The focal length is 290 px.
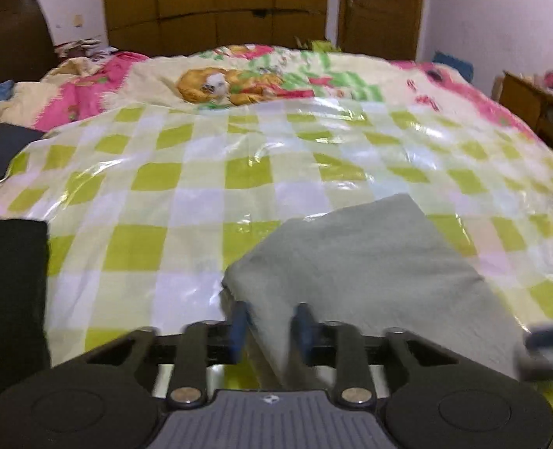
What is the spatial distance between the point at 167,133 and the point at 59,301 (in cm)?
29.7

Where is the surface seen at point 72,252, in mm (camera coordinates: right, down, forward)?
(-202, 25, 238)

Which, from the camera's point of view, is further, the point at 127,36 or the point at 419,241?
the point at 127,36

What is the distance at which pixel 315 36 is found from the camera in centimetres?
191.9

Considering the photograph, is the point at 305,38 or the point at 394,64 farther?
the point at 305,38

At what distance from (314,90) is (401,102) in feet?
0.723

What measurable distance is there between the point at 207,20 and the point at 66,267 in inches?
85.01

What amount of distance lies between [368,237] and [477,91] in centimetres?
125.3

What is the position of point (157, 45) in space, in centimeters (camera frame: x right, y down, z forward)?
(-88.1, -135.9, 176.8)

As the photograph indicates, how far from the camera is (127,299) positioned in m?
0.208

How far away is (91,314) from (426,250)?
0.281 metres

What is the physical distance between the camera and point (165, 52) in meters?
1.814

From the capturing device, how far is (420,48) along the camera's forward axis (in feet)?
8.209

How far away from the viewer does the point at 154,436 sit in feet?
0.141

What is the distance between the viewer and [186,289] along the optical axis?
0.223 m

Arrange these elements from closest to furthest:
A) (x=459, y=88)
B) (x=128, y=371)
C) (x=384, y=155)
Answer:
(x=128, y=371) < (x=384, y=155) < (x=459, y=88)

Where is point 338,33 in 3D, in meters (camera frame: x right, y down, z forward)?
(0.610, -1.861, 2.352)

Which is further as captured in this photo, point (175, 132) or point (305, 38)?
point (305, 38)

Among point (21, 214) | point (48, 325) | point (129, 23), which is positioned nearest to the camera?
point (48, 325)

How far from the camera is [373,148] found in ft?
1.370

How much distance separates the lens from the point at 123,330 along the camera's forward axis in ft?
0.614

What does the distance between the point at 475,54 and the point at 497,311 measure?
2.809m

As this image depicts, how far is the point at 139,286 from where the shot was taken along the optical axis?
0.717ft
